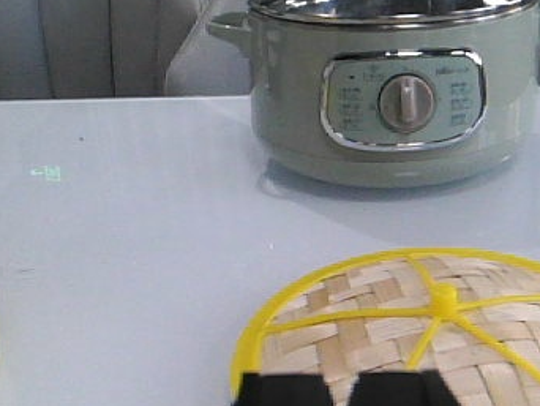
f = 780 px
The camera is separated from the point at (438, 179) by 59.1 cm.
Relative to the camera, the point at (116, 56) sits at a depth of 156.0 cm.
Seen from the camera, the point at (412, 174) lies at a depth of 58.2 cm.
